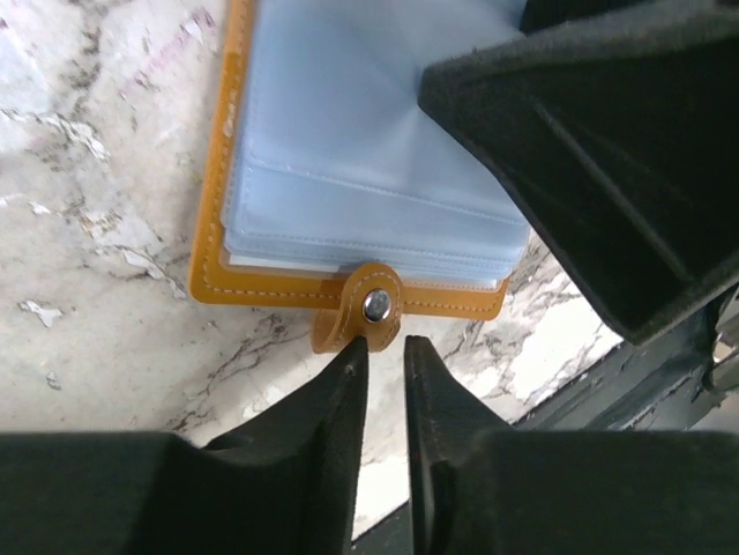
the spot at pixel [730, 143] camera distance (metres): 0.067
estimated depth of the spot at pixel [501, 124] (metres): 0.110
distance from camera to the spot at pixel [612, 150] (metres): 0.088
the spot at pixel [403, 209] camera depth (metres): 0.139
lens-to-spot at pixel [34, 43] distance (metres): 0.104
